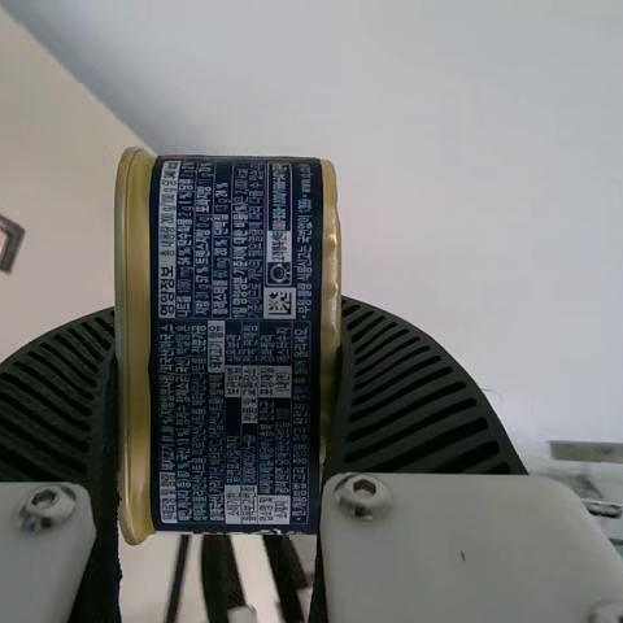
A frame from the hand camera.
is the can thinner than 3 inches across
Format: JSON
Answer:
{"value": true}
Range to the can, in inches? Format: JSON
Answer:
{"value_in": 4.2}
Let me know the length of the can. (in inches) Format: JSON
Answer:
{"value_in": 3.2}
